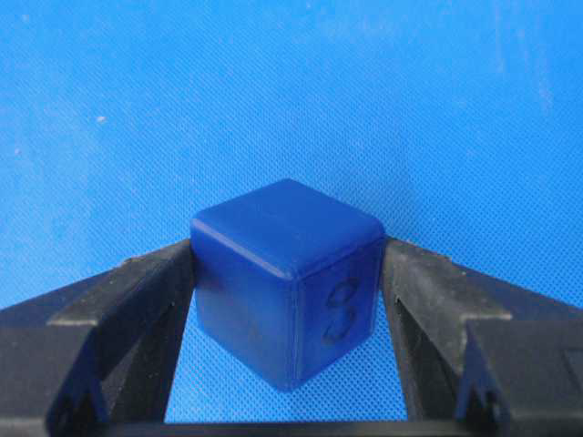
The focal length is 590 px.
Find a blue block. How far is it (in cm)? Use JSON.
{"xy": [287, 291], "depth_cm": 12.7}
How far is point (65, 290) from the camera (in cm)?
10.9
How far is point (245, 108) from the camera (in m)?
0.22
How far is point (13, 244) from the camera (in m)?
0.21
